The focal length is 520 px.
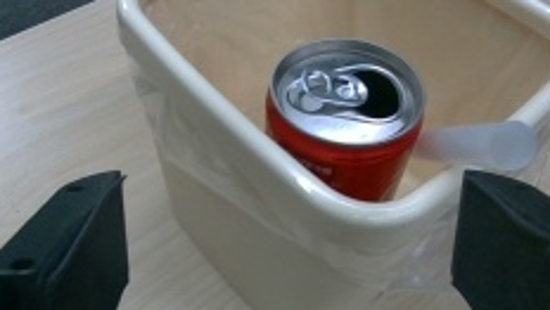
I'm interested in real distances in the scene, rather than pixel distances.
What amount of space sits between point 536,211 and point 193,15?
202 millimetres

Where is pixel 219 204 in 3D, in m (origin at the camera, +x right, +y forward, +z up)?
(-0.026, 0.235, -0.023)

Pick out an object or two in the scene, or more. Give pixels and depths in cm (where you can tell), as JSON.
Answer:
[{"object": "translucent tube", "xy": [480, 143]}, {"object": "can", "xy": [344, 119], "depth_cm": 17.4}]

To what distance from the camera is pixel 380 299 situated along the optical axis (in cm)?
29.5

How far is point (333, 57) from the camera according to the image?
0.627ft

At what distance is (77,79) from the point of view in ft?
1.280

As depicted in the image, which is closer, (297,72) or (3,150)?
(297,72)

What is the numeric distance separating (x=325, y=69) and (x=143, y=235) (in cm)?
17.7

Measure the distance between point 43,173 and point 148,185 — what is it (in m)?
0.070

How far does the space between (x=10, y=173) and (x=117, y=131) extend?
0.075 m

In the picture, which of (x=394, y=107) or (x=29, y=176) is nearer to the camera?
(x=394, y=107)

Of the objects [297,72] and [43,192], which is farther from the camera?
[43,192]

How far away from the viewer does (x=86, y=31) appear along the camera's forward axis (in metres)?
0.426

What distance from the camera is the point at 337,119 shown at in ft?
0.569

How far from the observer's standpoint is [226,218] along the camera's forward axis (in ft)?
0.781

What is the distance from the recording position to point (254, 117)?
1.051 feet

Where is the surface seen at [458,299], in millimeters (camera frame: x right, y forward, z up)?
(106, 300, -84)

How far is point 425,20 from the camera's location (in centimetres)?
27.6
